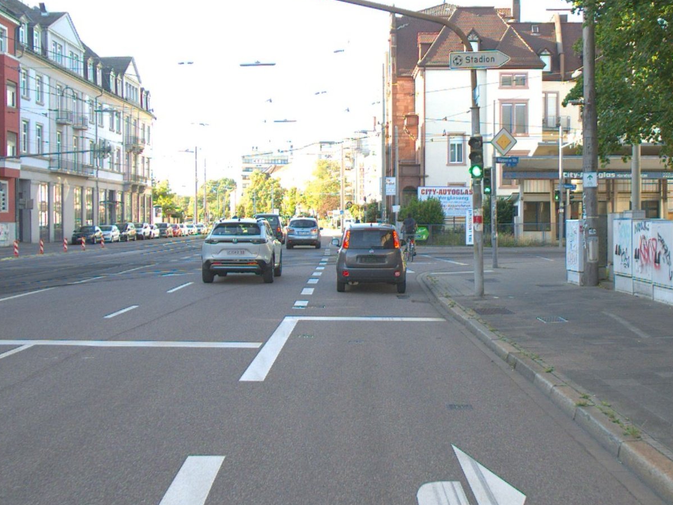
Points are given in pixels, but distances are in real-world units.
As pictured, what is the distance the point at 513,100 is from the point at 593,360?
6409 cm

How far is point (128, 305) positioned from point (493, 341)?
8.12 m

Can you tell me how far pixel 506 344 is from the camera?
11284 mm

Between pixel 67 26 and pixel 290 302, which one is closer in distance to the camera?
pixel 290 302

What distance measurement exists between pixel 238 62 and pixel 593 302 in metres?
29.7

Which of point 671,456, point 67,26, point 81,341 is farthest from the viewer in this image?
point 67,26

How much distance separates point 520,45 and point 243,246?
181 feet

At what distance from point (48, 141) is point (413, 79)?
1183 inches

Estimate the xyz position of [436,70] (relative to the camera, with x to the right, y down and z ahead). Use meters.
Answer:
(7.96, -13.82, 71.84)

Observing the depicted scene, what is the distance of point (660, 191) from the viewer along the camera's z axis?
208 feet

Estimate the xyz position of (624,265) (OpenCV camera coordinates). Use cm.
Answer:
(570, 25, 1779)

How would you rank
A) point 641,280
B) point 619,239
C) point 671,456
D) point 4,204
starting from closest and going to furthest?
point 671,456
point 641,280
point 619,239
point 4,204

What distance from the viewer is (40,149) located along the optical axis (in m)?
71.4

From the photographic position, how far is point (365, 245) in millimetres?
20328

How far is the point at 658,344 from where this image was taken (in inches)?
419

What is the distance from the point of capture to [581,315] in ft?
46.2

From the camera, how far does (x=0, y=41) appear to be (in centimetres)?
6276

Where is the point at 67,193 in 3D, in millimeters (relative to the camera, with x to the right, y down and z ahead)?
(-22442, -4741, 77175)

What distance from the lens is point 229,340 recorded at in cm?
1239

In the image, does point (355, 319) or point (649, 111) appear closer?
point (355, 319)

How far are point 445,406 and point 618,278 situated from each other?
37.3ft

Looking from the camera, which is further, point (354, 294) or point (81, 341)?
point (354, 294)

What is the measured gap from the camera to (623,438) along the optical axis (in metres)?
6.34
